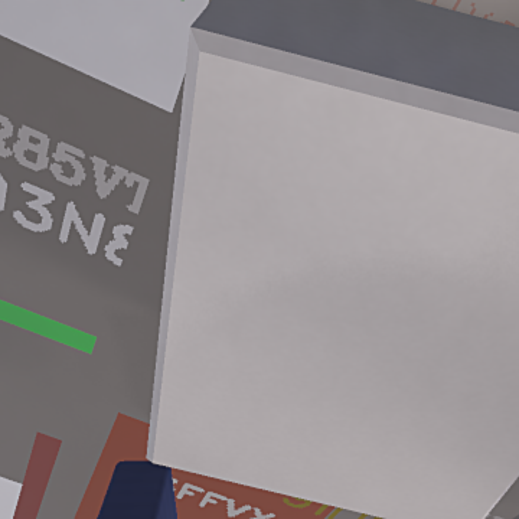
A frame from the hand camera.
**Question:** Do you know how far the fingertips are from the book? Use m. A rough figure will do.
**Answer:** The fingertips are 0.06 meters from the book.

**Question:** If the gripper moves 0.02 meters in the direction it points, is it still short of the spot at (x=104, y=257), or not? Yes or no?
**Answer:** no

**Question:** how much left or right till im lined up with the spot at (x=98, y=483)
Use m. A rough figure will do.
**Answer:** It comes to 0.06 meters left.

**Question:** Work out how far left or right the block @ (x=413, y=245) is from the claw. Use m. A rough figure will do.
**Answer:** Probably 0.01 meters left.

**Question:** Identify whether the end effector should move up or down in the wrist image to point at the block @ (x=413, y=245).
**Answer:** The answer is up.

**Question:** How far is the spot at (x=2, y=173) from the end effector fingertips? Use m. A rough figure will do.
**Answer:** It's 0.08 meters.

